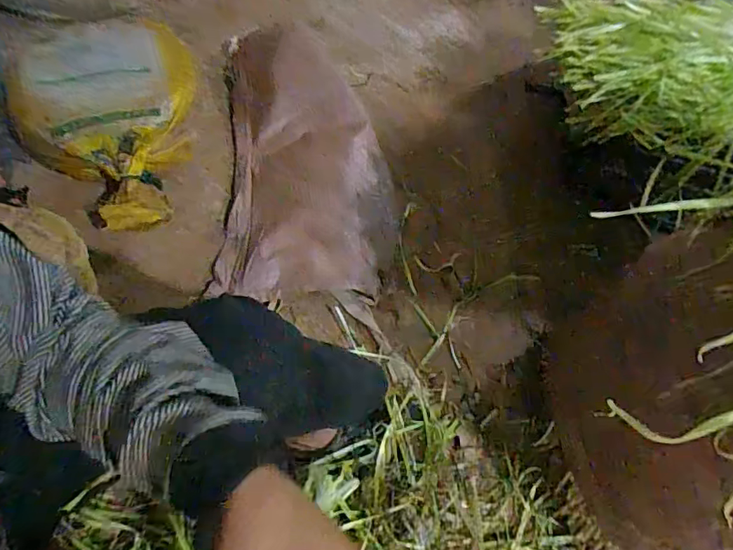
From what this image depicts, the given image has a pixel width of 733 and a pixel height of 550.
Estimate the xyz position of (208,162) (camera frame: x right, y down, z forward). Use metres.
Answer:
(-0.327, -0.233, 1.053)

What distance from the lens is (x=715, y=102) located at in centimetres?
86.9

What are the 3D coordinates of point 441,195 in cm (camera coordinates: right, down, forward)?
(15.9, -16.7, 107.9)

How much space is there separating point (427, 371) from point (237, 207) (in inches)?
19.43

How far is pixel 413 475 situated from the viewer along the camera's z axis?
2.364 ft

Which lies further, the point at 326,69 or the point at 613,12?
the point at 326,69

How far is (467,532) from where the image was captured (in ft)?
2.378

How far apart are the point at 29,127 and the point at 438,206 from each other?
2.529ft

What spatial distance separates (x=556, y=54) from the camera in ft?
2.988

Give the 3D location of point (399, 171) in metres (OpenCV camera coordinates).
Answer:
(0.070, -0.222, 1.099)

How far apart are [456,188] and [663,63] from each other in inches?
16.48

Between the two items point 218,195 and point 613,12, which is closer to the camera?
point 613,12

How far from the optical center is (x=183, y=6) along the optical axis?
55.60 inches

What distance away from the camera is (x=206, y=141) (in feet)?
3.505

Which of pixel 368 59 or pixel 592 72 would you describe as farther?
pixel 368 59

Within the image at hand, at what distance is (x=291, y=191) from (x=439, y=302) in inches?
14.75

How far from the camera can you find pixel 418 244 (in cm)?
102.3

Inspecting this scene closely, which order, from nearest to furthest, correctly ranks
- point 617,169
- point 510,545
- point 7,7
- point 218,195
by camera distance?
point 510,545
point 617,169
point 218,195
point 7,7

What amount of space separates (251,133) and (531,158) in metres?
0.584

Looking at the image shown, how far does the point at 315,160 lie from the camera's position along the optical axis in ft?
3.548

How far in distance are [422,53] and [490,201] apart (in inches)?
23.42

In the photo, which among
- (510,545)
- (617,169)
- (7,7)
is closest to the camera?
(510,545)

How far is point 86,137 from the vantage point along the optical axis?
88.6 cm
